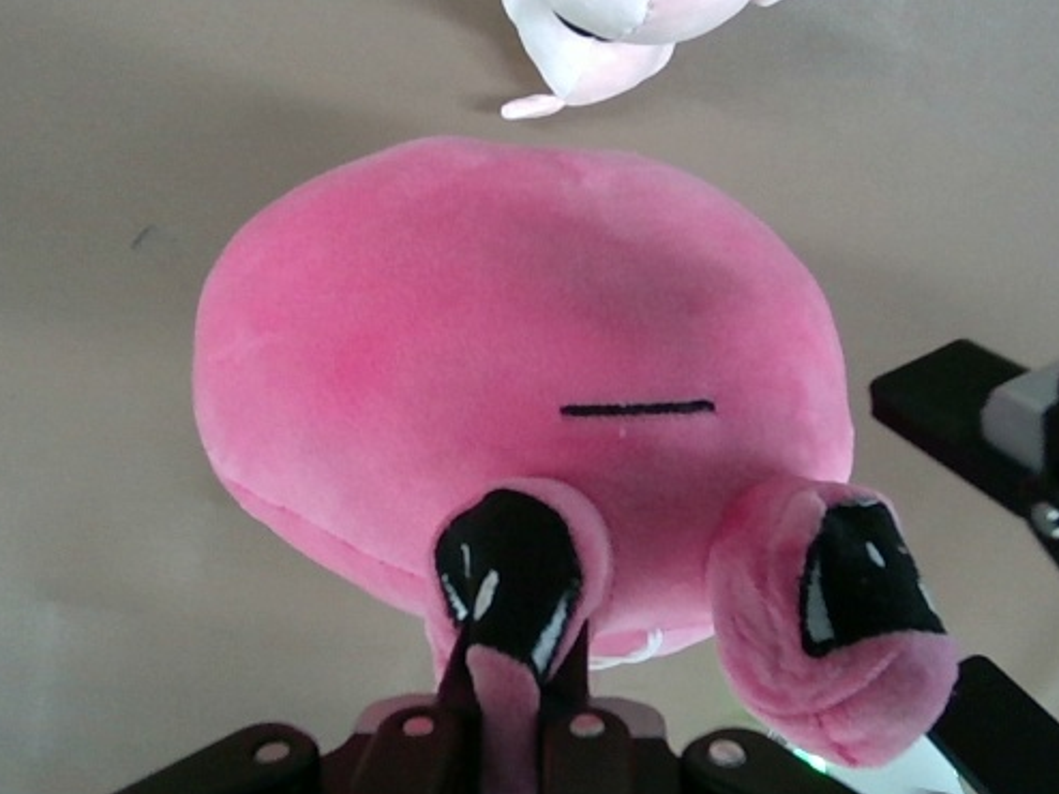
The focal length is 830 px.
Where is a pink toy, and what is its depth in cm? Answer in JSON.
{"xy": [528, 387], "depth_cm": 17.4}
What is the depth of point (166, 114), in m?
0.45
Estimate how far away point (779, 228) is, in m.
0.52
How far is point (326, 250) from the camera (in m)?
0.19
